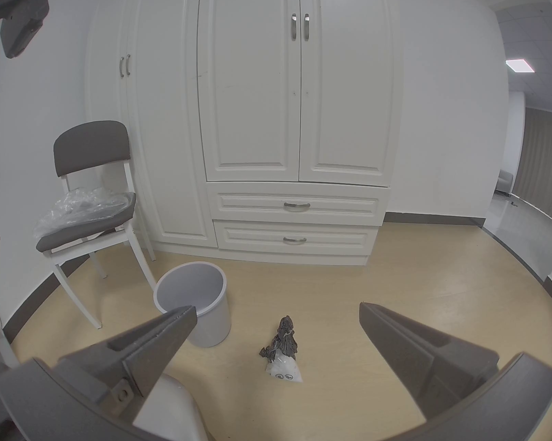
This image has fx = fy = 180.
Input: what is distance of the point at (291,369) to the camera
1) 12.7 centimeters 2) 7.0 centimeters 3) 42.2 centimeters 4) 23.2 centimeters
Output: 3) 42.2 centimeters
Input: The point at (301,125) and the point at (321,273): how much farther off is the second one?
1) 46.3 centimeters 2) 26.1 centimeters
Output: 2) 26.1 centimeters
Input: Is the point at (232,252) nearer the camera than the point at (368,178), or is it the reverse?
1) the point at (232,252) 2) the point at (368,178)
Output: 2) the point at (368,178)
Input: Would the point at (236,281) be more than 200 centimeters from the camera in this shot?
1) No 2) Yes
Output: 1) No
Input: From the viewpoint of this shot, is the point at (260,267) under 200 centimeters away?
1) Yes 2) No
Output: 1) Yes
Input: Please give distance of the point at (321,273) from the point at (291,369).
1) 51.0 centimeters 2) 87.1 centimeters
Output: 1) 51.0 centimeters
